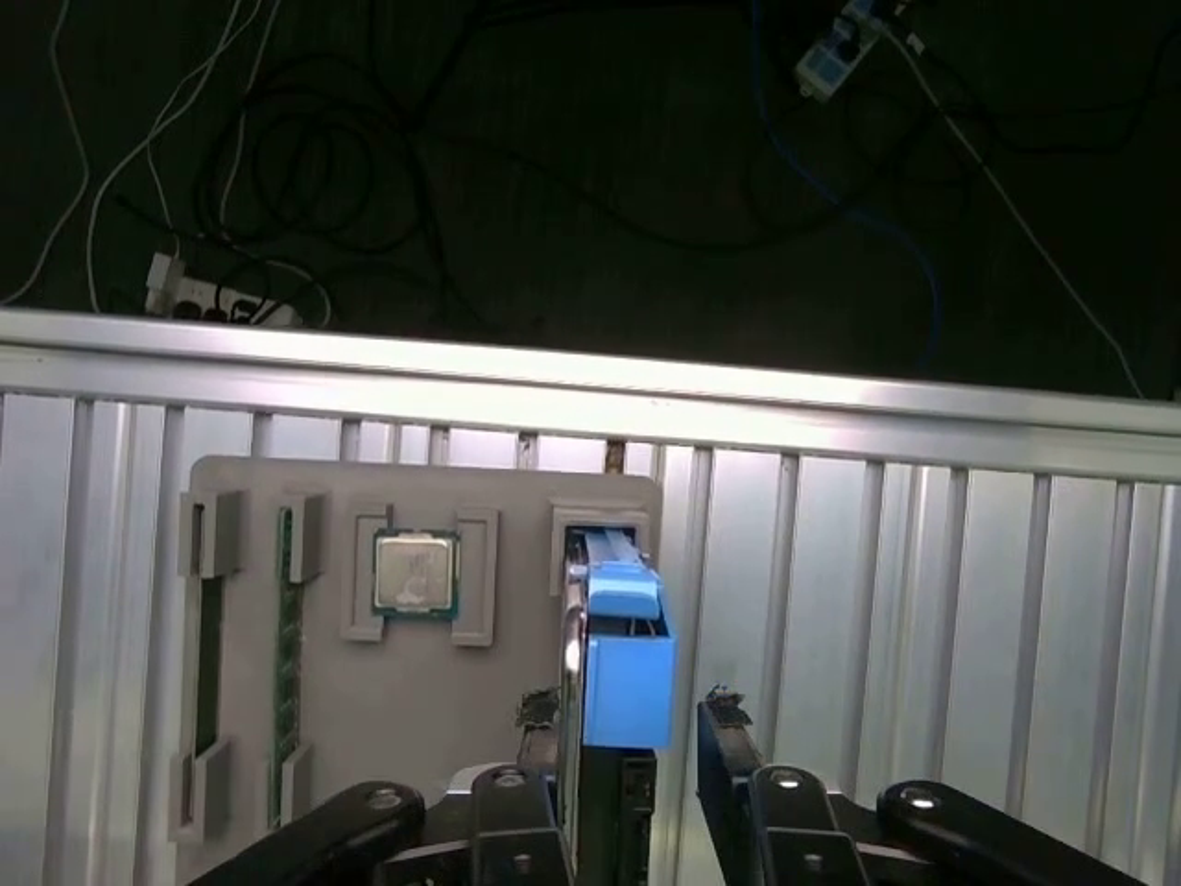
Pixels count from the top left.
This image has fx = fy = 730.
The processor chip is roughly 0.037 meters across.
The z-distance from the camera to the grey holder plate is 0.323 meters.
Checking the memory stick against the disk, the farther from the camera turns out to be the memory stick.
